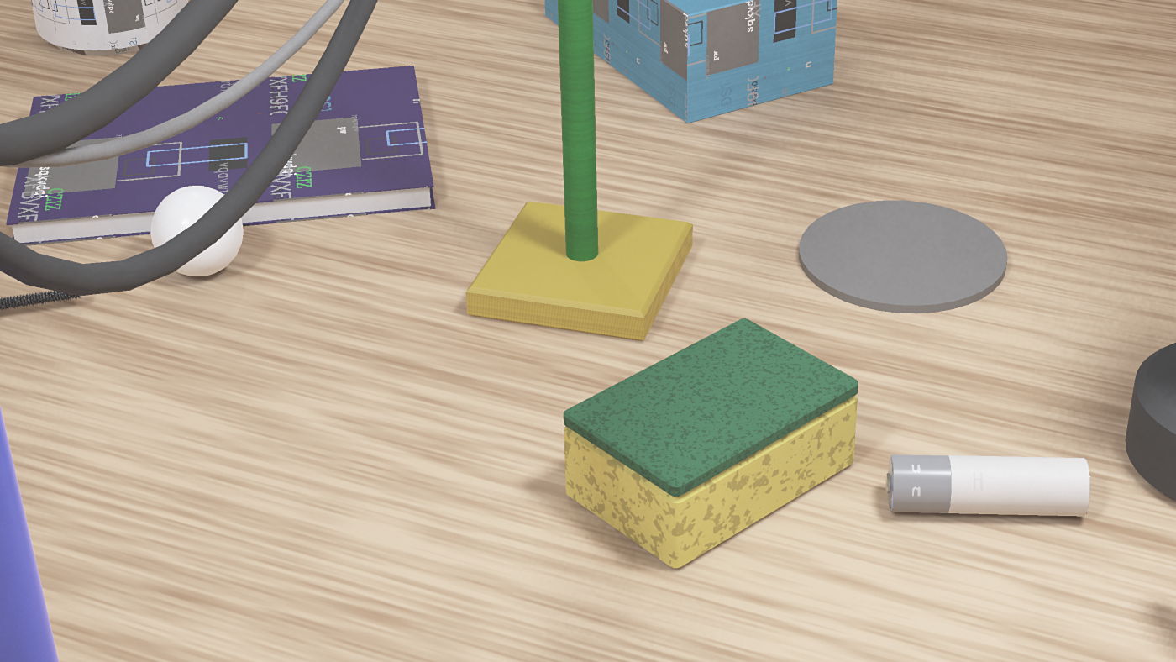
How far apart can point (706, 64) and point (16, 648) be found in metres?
0.61

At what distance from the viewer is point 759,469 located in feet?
2.26

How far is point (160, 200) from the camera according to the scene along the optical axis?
0.89 m

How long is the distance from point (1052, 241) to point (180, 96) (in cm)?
43.8

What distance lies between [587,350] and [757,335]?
0.299 feet

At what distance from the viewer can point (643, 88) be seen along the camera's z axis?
100.3 cm

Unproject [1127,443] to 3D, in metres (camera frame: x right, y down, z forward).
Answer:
(0.203, 0.042, 0.727)

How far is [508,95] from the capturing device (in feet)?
3.29

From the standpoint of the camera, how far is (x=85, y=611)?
672 mm

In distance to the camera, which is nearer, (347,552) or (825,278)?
(347,552)

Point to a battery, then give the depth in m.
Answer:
[988, 485], 0.693 m

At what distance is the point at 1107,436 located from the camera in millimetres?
744

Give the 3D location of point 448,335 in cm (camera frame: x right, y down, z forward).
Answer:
(-5.8, 0.2, 81.4)

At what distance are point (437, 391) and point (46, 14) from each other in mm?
405

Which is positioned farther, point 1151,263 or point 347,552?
point 1151,263

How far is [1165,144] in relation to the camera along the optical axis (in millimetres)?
942

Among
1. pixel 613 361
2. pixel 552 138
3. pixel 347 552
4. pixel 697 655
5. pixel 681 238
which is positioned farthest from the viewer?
pixel 552 138

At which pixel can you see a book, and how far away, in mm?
[318,181], 904 mm

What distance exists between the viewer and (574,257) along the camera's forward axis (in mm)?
833
